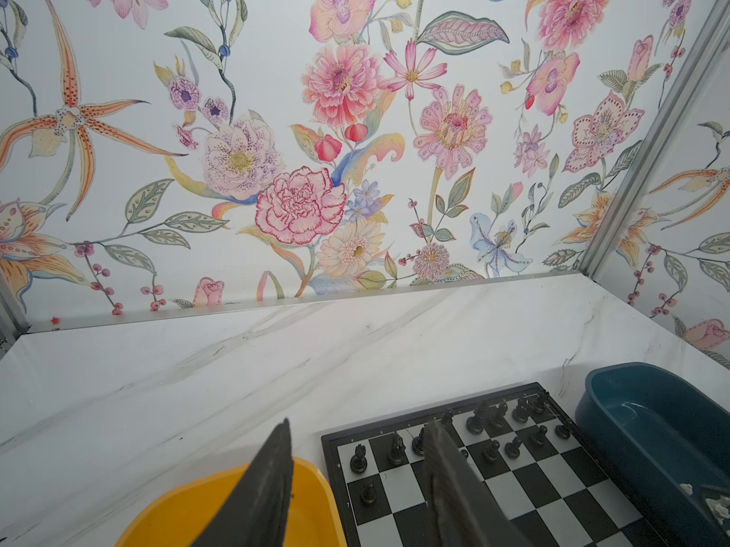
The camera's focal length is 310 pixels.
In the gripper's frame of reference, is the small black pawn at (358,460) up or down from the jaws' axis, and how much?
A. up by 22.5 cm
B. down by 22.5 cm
B
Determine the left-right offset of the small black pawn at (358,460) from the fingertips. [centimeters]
right by 0.2 cm
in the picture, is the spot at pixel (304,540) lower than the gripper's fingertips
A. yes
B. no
A
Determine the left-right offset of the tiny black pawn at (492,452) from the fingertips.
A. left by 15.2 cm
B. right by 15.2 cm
B
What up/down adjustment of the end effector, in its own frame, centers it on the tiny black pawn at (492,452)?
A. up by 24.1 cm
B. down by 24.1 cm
B
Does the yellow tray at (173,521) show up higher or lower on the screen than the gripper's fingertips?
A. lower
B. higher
A
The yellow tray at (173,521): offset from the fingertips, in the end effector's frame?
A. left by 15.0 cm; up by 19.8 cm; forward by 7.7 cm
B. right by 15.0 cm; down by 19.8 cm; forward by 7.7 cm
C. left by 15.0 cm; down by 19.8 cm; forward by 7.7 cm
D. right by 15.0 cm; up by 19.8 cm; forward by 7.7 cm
C
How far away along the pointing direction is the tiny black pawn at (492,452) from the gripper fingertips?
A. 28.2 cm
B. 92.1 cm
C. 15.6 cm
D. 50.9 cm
C
